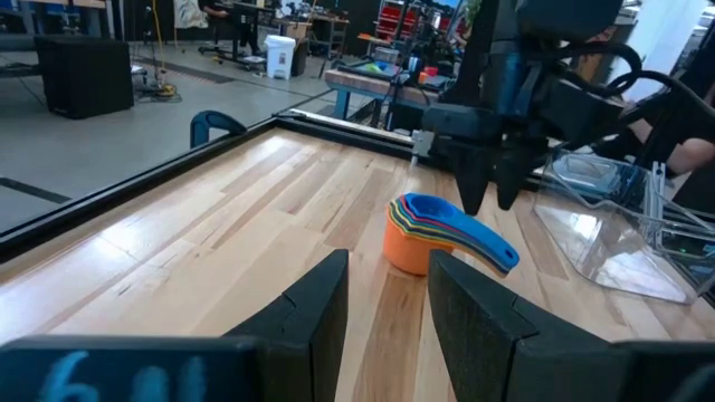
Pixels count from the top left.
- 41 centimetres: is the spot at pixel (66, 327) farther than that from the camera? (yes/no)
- no
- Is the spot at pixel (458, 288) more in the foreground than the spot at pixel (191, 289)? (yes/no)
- yes
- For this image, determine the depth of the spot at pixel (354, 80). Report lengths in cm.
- 174.9 centimetres
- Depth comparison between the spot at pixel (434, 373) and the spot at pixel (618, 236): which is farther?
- the spot at pixel (618, 236)
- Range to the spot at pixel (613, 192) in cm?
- 68.5 centimetres
